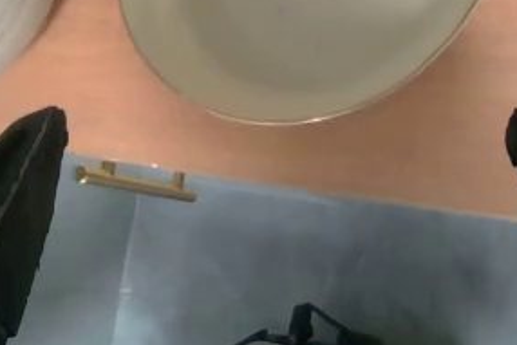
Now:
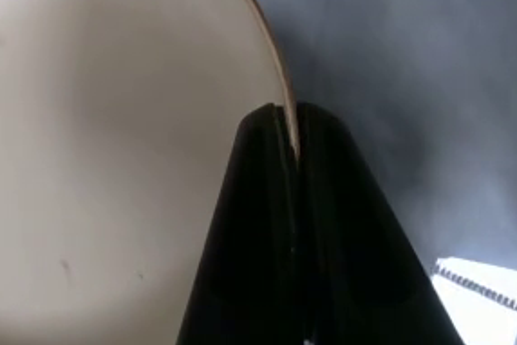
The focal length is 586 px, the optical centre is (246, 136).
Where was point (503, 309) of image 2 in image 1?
out of view
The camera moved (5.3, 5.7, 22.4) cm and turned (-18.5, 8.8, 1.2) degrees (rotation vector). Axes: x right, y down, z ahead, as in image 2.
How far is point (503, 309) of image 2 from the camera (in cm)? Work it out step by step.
In image 1: out of view, so can't triangulate
Estimated depth ≈ 74.8 cm
